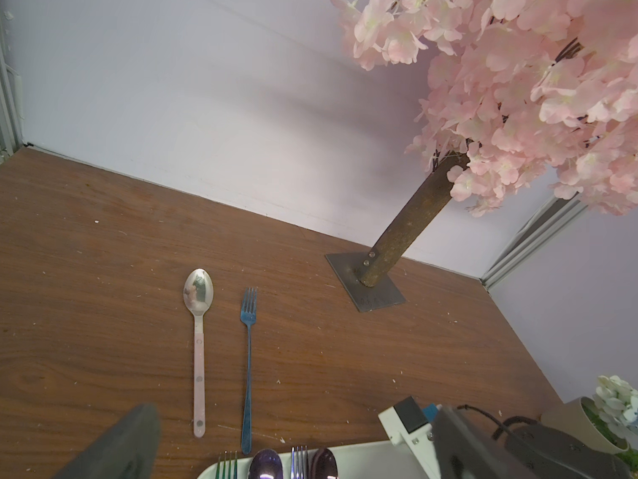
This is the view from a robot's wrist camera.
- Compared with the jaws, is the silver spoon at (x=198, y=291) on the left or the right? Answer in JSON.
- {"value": "left"}
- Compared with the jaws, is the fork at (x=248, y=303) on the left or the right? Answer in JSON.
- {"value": "left"}
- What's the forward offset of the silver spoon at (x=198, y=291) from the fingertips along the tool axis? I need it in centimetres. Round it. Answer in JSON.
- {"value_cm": 28}
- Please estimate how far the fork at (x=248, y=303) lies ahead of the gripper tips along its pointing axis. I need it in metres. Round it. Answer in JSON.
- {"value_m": 0.31}
